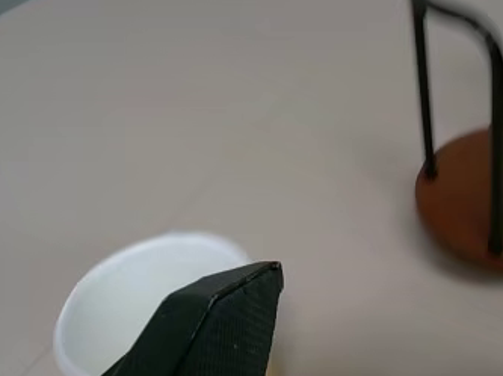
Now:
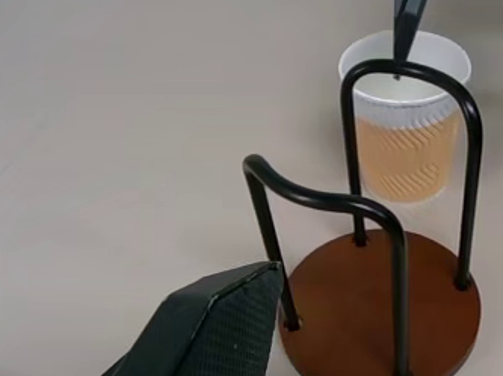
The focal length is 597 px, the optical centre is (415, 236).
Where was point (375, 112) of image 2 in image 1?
out of view
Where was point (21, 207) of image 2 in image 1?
[282, 147]
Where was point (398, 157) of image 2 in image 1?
out of view
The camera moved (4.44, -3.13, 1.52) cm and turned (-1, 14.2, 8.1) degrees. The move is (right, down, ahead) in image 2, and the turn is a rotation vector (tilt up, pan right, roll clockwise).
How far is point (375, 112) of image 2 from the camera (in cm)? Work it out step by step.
Match in image 1: out of view, so can't triangulate
Depth ≈ 31.8 cm
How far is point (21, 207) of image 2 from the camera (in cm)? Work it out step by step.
Match in image 1: (282, 147)
Lens distortion: too large to triangulate
Depth ≈ 37.0 cm
